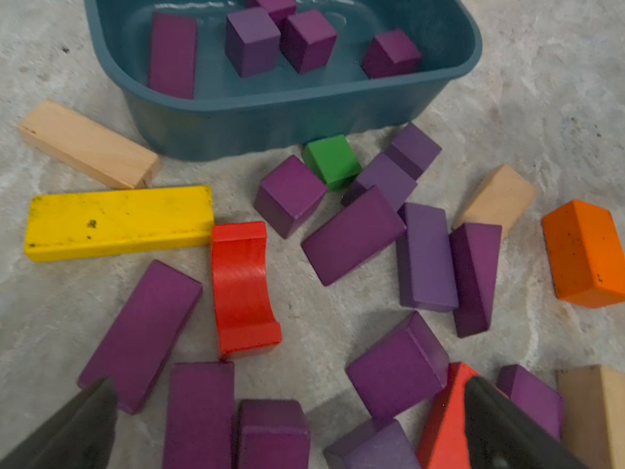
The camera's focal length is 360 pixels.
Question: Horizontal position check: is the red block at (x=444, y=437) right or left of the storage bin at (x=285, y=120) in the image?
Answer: Right

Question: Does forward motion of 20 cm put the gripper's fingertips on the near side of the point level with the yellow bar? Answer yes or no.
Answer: No

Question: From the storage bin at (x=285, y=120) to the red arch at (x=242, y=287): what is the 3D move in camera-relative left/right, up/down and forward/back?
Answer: 2.2 cm to the left, 8.4 cm down, 1.8 cm back

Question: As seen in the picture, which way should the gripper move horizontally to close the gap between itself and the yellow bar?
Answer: Left

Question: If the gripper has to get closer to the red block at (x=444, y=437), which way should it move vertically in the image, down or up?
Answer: Down

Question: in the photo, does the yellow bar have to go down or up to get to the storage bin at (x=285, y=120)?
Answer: Up

